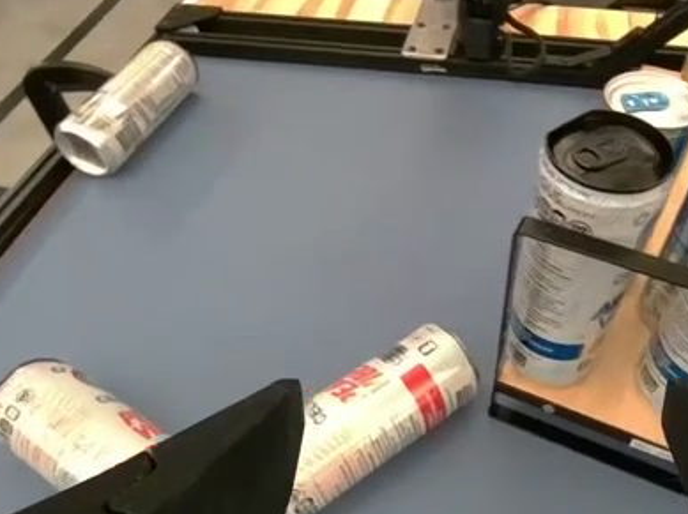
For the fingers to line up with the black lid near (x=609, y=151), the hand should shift 66 mm right.
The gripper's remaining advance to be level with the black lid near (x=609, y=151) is 159 mm.
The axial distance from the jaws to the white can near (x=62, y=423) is 184 mm.
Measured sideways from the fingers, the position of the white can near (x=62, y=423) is 221 mm left.
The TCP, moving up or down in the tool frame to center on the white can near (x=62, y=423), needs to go 119 mm down.
